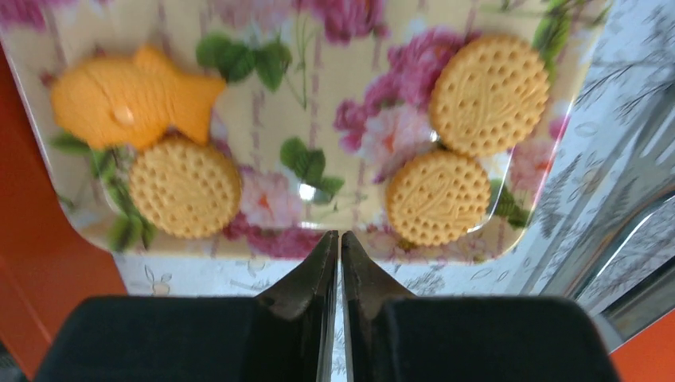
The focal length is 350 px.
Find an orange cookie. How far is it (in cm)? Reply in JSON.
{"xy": [120, 97], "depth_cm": 12.9}
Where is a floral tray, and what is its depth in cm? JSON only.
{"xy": [329, 65], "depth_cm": 14.0}
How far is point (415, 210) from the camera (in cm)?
16.2
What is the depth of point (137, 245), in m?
0.17
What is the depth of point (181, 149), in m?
0.14
